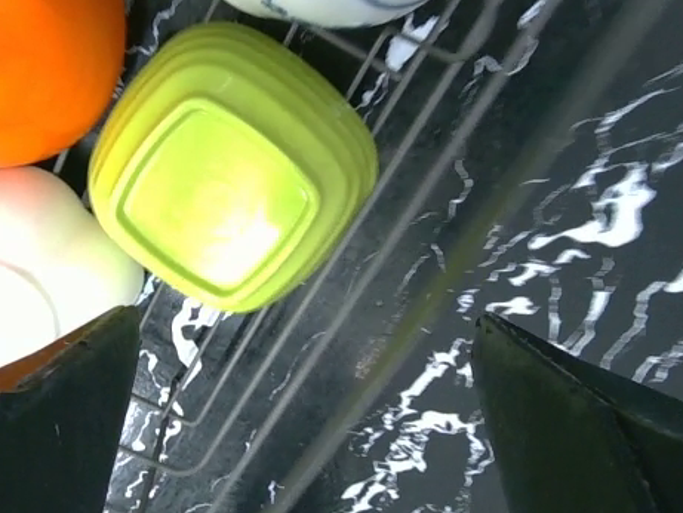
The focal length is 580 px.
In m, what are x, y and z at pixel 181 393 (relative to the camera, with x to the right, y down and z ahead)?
(-0.086, 0.074, 0.308)

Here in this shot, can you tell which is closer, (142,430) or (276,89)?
(276,89)

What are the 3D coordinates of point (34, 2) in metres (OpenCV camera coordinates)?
(-0.094, -0.078, 0.171)

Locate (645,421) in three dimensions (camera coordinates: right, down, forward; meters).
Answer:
(0.041, 0.022, 0.080)

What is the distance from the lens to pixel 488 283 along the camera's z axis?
11.27 inches

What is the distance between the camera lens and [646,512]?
0.248ft

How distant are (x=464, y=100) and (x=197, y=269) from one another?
134 mm

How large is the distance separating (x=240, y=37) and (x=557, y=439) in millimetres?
160

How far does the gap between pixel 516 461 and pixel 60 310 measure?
0.176 m

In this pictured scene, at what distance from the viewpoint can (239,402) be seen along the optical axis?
1.020ft

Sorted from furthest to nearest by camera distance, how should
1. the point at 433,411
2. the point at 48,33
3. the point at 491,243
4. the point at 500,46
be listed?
the point at 433,411
the point at 491,243
the point at 500,46
the point at 48,33

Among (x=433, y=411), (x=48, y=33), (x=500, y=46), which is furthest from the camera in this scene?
(x=433, y=411)

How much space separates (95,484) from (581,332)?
0.250 meters

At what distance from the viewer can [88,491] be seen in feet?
0.376

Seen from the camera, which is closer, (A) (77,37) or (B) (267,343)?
(A) (77,37)

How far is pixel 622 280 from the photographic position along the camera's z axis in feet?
0.946

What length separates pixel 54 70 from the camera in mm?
184

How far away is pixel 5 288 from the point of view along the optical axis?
0.696ft

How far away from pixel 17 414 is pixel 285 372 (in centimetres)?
22.2

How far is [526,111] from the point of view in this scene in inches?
9.98

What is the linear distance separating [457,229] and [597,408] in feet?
0.625

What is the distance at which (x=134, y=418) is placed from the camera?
12.34 inches

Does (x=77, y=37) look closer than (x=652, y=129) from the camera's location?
Yes
